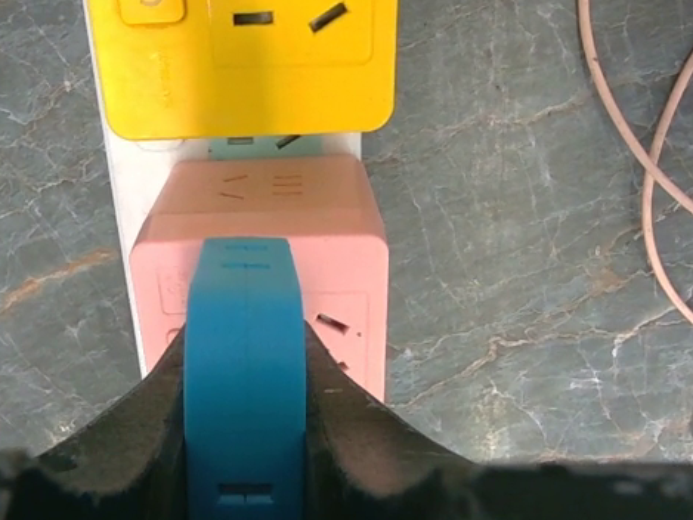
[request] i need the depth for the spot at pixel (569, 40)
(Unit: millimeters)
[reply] 213 millimeters.
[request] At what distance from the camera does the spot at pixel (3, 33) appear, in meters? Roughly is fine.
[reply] 0.20 meters.
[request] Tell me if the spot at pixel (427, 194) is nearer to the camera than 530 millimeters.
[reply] Yes.
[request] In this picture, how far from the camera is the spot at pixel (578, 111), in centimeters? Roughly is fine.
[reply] 22 centimeters.
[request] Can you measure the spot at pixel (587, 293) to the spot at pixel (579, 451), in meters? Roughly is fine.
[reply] 0.08 meters.
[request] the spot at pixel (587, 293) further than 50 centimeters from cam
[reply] No.
